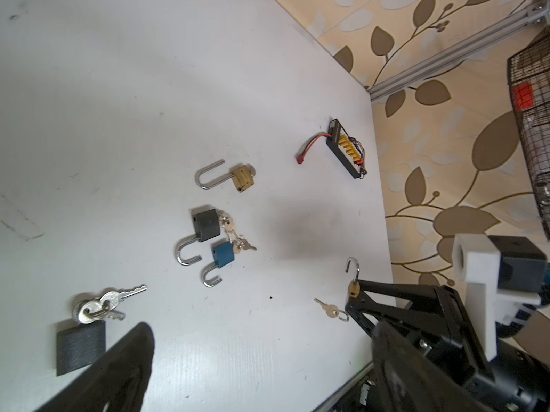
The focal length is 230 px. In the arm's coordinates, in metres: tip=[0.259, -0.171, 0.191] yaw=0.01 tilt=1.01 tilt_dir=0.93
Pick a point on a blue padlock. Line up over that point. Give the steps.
Blue padlock: pixel (221, 252)
Spot straight below the gripper: (127, 301)
Offset right in the picture ≈ 0.093 m
Offset up in the picture ≈ 0.047 m
Picture right, in the arm's axes = (cos(yaw), sin(yaw)) = (cos(0.01), sin(0.01)) = (1.000, 0.010)
Picture up, in the arm's axes = (-sin(yaw), cos(yaw)) = (-0.010, 1.000)
Move = offset right × picture right + offset up × picture up = 0.093 × (1.000, 0.010) + 0.047 × (-0.010, 1.000) = (0.093, 0.048) m
Target = tip + move = (0.259, -0.171) + (0.093, 0.048) = (0.352, -0.123) m
Length of the move = √(0.093² + 0.048²) = 0.105 m
Already lined up (within 0.02 m)? 0.105 ≥ 0.02, so no
